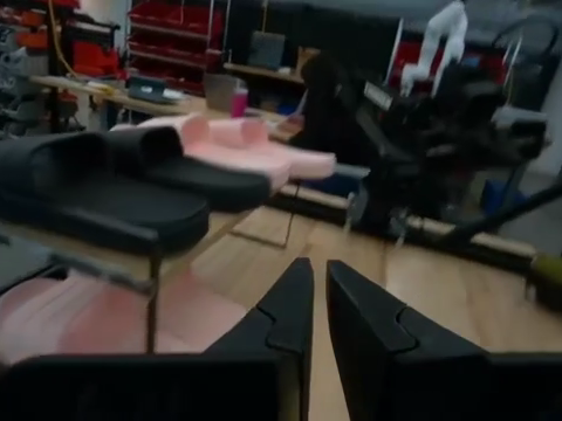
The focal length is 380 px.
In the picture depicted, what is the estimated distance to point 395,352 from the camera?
0.191 feet

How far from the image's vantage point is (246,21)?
15.265 ft

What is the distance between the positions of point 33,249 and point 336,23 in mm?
4701

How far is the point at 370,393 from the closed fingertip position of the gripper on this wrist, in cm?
4.3

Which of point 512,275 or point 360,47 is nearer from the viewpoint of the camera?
point 512,275

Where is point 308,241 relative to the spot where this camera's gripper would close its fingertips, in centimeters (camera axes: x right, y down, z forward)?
(4.0, 3.8, 59.8)

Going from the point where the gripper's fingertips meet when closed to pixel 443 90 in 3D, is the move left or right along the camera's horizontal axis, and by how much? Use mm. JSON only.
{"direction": "right", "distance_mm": 253}

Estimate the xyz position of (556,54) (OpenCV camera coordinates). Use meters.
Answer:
(3.224, -1.826, 4.354)

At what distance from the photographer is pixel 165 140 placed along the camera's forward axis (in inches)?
16.54

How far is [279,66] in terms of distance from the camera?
4.61m

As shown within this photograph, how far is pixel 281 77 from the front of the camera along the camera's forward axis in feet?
14.83

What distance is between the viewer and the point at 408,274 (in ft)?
2.14

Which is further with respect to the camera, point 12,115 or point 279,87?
point 279,87

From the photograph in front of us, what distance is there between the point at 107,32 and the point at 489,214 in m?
2.91

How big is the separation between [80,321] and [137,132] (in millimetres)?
184

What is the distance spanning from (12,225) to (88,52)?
291.2cm

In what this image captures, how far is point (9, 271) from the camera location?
445 millimetres

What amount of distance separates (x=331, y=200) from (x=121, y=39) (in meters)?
2.72

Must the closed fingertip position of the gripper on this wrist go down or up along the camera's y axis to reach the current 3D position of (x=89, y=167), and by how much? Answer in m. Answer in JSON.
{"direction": "up", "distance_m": 0.058}

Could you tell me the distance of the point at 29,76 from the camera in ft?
8.66

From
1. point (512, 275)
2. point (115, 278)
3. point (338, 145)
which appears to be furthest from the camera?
point (338, 145)

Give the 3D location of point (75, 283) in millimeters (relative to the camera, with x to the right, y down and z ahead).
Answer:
(-214, 76, 394)

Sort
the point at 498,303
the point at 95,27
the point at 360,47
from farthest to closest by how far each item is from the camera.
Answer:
the point at 360,47, the point at 95,27, the point at 498,303

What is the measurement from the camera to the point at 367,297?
0.259 ft

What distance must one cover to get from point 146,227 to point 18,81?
10.279 ft

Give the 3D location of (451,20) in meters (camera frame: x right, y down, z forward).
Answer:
(0.976, -1.089, 2.149)

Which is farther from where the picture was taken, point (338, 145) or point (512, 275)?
point (338, 145)
